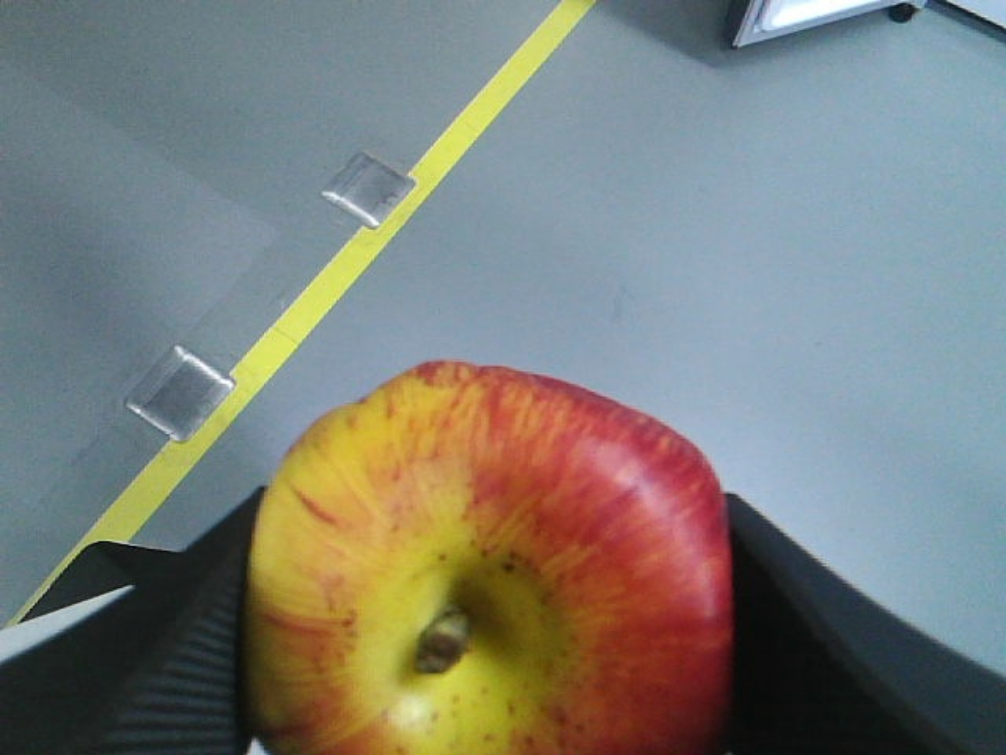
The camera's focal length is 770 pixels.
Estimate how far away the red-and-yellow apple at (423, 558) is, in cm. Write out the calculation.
True span ~ 6.2 cm
Edges: (250, 558), (730, 558)
Span in pixels = 730 - 250 = 480 px
Distance = focal length * true span / span in pixels = 770 * 6.2 / 480 = 9.9 cm
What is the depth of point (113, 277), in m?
1.235
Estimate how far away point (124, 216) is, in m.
1.283
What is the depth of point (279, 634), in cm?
9.4
